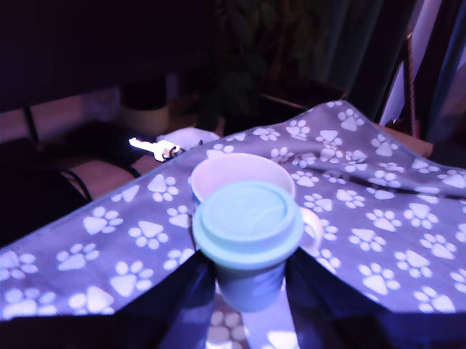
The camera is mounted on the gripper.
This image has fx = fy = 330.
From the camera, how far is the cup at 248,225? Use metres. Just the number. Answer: 0.102
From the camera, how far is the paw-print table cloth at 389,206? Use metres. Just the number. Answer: 0.370
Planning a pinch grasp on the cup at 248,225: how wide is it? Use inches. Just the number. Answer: 1.2
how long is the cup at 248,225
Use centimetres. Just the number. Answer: 4.4
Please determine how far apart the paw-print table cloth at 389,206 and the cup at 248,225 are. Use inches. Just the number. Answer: 12.5
